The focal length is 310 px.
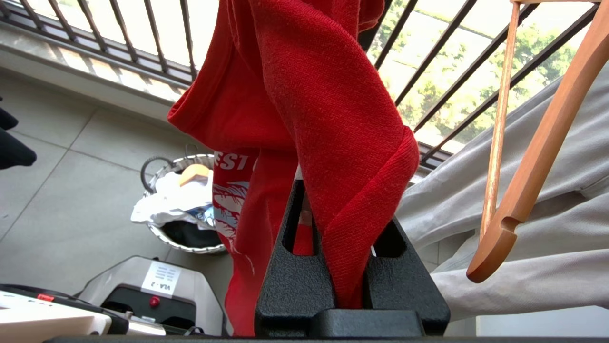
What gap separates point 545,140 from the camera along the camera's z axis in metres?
0.22

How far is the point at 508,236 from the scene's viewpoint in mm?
217

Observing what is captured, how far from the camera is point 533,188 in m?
0.22

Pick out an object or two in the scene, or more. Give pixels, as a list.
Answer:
- wooden hanger (537, 157)
- laundry basket (188, 247)
- pale grey garment (561, 232)
